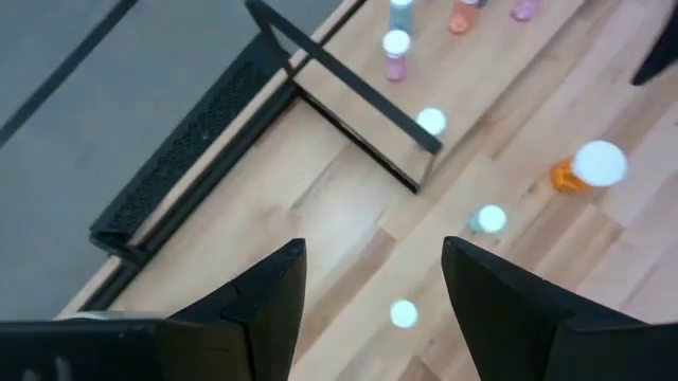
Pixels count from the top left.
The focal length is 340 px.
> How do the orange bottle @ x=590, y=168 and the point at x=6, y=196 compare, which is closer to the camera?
the orange bottle @ x=590, y=168
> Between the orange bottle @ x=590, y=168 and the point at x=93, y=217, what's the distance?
1653 mm
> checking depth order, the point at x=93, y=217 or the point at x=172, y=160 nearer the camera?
the point at x=172, y=160
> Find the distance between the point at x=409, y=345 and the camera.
387 mm
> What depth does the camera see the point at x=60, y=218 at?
1410 mm
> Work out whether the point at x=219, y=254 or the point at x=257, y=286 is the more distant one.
the point at x=219, y=254
